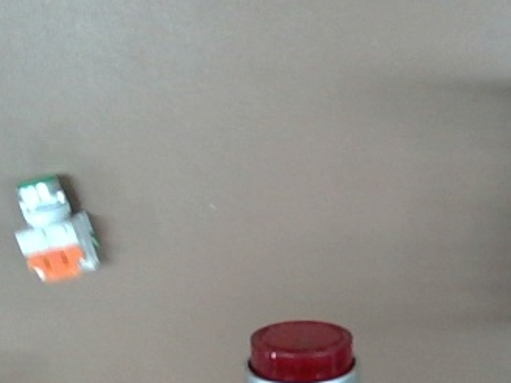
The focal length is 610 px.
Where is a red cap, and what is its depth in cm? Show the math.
Location: (301, 352)
Opposite edges: (251, 352), (352, 352)
Size in the image = 352 − 251 = 101 px
Physical size ≈ 2.3 cm
Distance from the camera = focal length × physical size ÷ size in the image = 610 × 2.3 ÷ 101 = 13.9 cm
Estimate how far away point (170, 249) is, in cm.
41.2
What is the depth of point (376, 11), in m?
0.37
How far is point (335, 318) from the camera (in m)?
0.44
